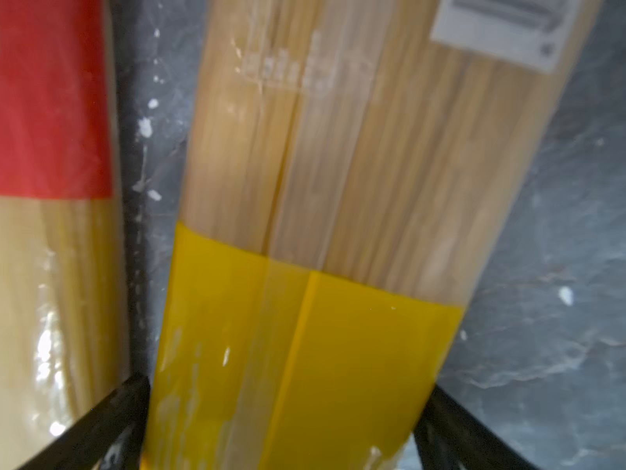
Comparing how far pixel (258, 268) and pixel (574, 434) are from the camera, the nearer is pixel (258, 268).
Pixel (247, 420) has a depth from the camera of 0.068 m.
Pixel (585, 263) is farther from the camera than pixel (53, 349) by 0.023 m.
As far as I can tell, pixel (469, 148) is 0.058 m from the camera.
In this image, the depth of pixel (51, 33) is roughly 0.053 m.
